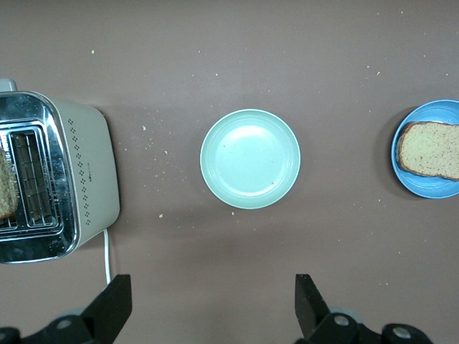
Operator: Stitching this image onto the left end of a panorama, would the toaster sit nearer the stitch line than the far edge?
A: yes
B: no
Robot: B
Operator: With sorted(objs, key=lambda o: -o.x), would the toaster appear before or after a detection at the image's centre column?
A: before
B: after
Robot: B
